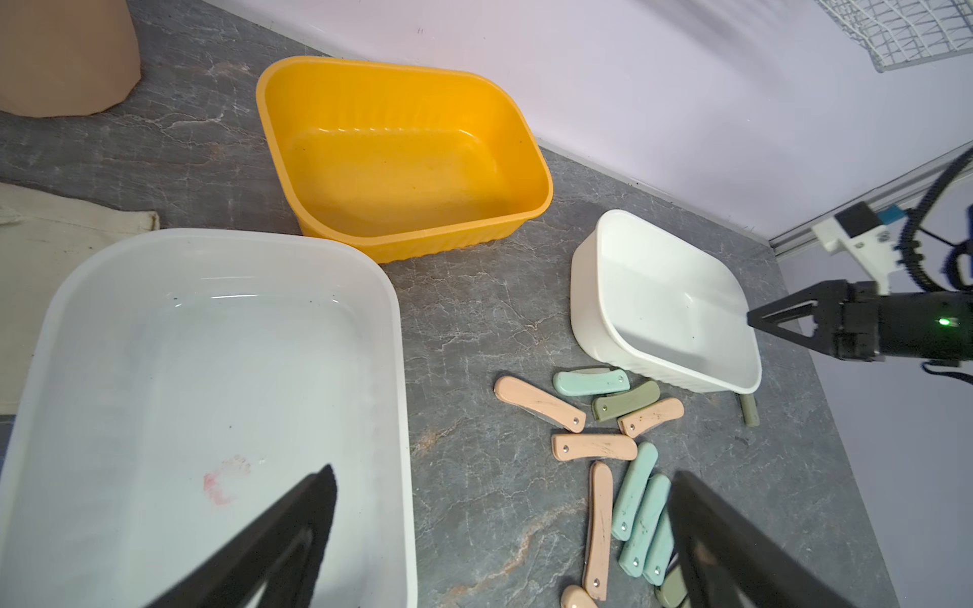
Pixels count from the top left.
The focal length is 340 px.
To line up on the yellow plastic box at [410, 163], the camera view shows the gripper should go up.
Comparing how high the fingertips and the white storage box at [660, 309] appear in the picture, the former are lower.
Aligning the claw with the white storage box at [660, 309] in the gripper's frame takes 0.230 meters to the right and 0.131 meters down.
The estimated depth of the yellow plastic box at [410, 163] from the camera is 0.363 meters.
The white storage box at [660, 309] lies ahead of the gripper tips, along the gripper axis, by 0.344 meters.
